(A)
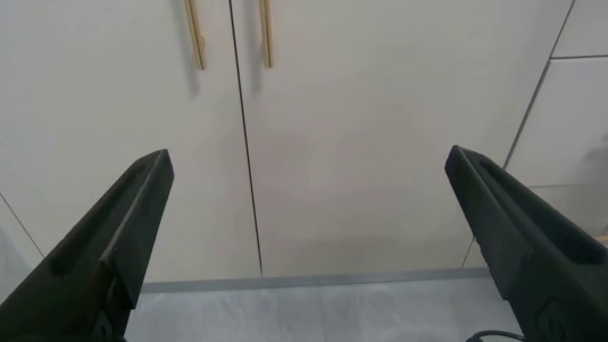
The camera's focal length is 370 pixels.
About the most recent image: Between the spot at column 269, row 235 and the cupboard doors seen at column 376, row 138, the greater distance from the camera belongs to the spot at column 269, row 235.
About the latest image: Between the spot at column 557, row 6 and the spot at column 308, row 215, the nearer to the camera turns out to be the spot at column 557, row 6.
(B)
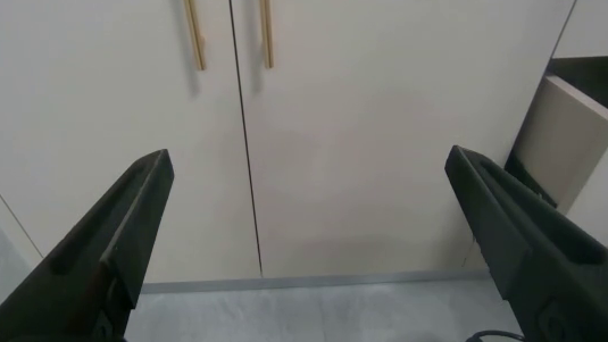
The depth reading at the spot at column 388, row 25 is 43.9 cm.
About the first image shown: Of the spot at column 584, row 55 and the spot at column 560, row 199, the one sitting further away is the spot at column 560, row 199.
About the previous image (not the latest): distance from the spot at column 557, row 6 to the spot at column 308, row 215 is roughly 42.8 cm
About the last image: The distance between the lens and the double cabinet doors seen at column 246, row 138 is 52.0 cm.
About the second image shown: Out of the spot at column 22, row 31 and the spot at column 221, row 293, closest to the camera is the spot at column 22, row 31.
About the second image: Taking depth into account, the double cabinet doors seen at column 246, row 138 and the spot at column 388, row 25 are 23.1 cm apart.
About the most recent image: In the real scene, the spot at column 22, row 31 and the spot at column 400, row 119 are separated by 47.7 cm, point to point.
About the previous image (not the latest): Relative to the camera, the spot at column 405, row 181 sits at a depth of 59.4 cm.
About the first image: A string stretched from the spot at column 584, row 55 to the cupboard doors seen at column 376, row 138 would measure 27.2 cm.
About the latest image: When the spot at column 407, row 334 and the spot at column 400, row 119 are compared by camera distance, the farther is the spot at column 407, row 334.
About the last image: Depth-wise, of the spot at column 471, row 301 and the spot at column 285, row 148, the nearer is the spot at column 285, row 148.
